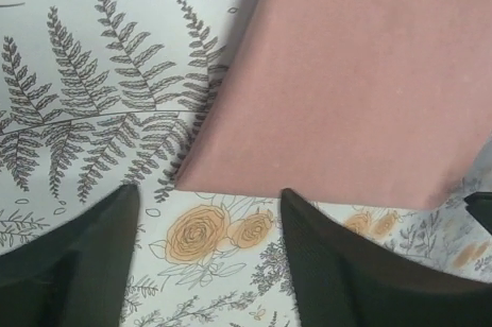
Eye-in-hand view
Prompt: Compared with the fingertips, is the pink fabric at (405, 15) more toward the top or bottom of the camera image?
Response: The pink fabric at (405, 15) is nearer the top of the camera image than the fingertips.

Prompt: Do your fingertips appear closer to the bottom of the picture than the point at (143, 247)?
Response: No.

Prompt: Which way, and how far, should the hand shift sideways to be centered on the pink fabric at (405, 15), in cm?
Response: Roughly 10.3 cm to the right for the pink fabric at (405, 15).

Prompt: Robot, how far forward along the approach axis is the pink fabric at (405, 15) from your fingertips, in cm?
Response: 10.9 cm along the approach axis.

